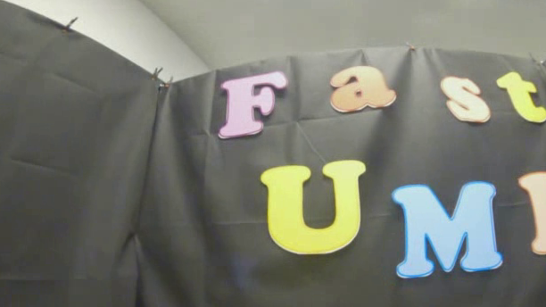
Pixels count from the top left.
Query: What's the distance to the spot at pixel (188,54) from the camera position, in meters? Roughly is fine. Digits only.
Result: 2.90
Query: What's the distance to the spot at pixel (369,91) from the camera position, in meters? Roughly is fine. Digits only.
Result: 1.16
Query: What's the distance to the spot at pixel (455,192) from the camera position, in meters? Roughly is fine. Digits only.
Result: 0.85
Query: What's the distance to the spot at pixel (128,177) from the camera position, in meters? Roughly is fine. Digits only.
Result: 1.14
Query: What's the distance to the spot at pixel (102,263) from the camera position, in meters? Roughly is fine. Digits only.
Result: 0.84
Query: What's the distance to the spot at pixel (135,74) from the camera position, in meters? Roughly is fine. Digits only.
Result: 1.44
